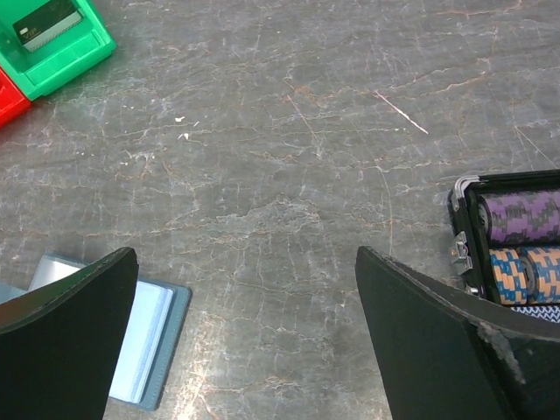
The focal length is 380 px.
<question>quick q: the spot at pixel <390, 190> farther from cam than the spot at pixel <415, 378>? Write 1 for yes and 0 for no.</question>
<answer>1</answer>
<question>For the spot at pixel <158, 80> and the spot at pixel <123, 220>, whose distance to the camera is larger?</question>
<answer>spot at pixel <158, 80></answer>
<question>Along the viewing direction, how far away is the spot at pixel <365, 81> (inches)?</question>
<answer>15.6</answer>
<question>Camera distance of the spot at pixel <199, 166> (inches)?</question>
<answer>15.1</answer>
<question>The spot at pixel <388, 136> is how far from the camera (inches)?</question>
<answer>14.5</answer>
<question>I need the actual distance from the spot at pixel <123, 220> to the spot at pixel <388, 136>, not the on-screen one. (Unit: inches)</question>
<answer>10.8</answer>
